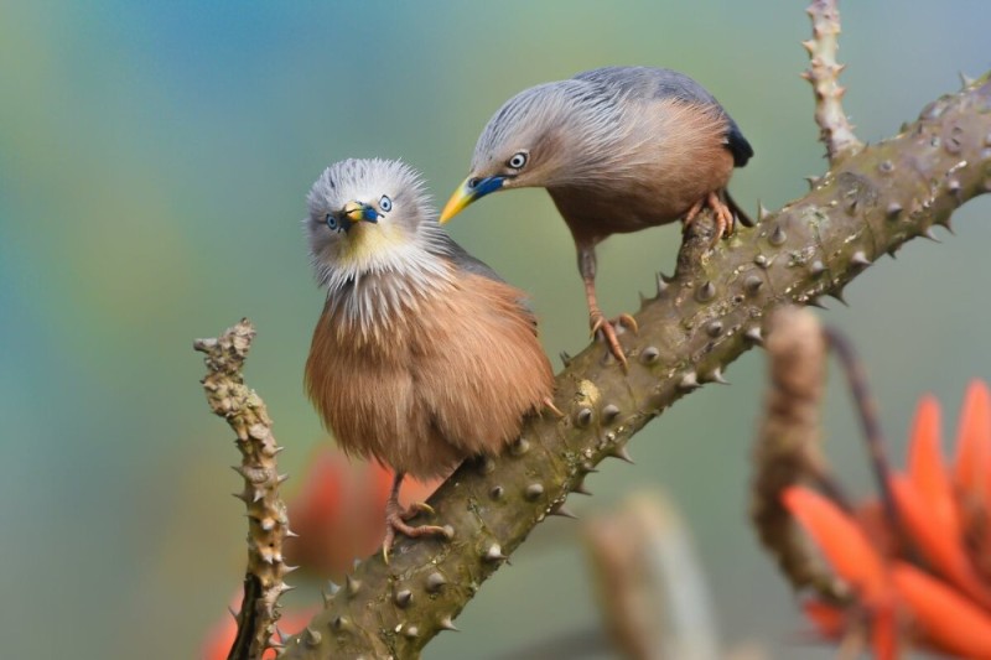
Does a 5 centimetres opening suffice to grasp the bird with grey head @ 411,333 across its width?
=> no
